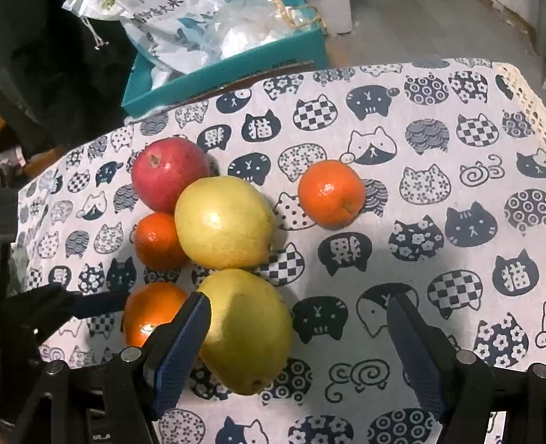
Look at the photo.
When you look at this photo, can you tell me which of the two, point (173,156) or point (507,285), is positioned farther away from the camera that took it? Answer: That's point (173,156).
How far away from the viewer does the pear @ (247,330) sit? Report lengths in meters. Answer: About 0.147 meters.
Locate an apple with one point. Answer: (167,173)
What is the distance between point (227,398) and point (363,235), measured point to point? Report lengths in meters. Answer: Around 0.156 meters, point to point.
